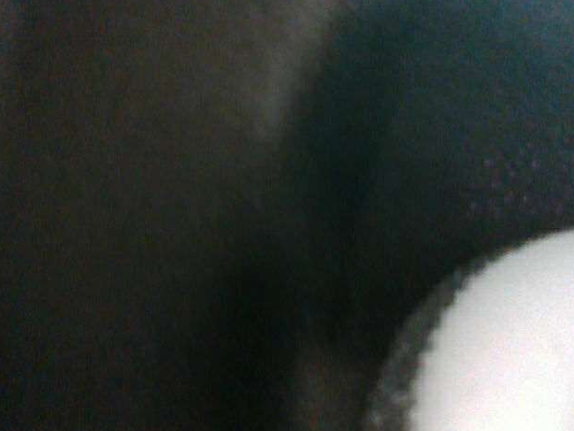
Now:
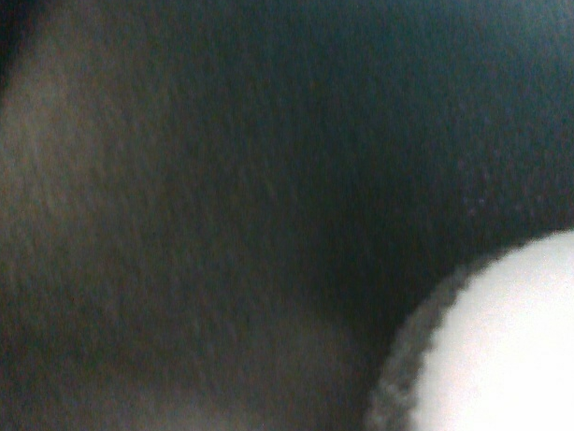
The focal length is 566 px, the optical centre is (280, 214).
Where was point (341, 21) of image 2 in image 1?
out of view
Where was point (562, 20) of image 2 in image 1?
out of view
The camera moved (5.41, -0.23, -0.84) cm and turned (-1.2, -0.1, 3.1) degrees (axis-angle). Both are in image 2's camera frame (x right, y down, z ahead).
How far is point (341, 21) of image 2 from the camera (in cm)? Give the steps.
Match in image 1: out of view, so can't triangulate
Estimated depth ≈ 7.7 cm
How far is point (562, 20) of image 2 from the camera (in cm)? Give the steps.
Match in image 1: out of view, so can't triangulate
Estimated depth ≈ 7.7 cm
